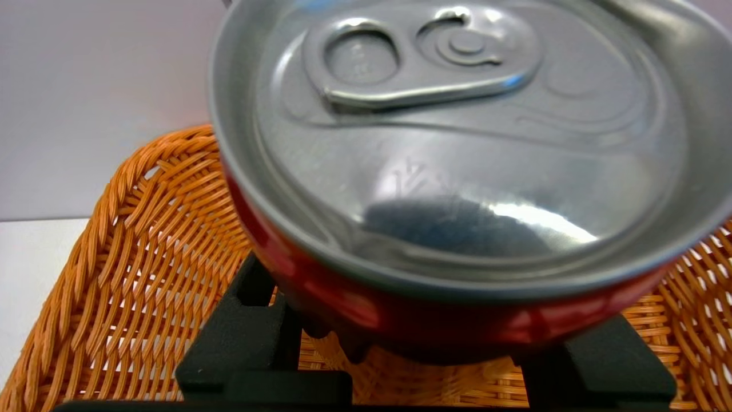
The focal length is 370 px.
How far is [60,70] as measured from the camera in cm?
17.5

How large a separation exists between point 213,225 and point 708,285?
0.810 ft

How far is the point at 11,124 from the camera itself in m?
0.209

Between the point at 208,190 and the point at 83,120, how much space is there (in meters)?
0.078

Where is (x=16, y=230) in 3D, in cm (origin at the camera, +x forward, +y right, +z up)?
(30.3, -29.0, -1.8)

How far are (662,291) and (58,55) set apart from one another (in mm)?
306

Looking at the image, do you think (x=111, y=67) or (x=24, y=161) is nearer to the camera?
(x=111, y=67)

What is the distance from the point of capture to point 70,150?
22.6cm

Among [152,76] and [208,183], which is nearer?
[152,76]

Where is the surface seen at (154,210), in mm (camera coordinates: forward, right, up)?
(191, -111, -1)

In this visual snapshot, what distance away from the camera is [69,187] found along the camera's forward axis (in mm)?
261

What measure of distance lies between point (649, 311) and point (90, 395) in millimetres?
254

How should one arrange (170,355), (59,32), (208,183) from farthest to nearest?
(208,183) > (170,355) > (59,32)

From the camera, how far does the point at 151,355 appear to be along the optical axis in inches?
6.95

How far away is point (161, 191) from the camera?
0.194 m

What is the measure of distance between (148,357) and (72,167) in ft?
0.489

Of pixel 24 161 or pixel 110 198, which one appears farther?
pixel 24 161

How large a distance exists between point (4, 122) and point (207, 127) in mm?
121

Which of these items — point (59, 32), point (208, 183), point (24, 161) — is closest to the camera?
point (59, 32)

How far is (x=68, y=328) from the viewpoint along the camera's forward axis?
0.152m

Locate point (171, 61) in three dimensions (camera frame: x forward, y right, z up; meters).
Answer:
(0.169, -0.091, 0.067)

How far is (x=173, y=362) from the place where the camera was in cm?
18.5

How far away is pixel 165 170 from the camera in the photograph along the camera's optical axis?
0.195 m
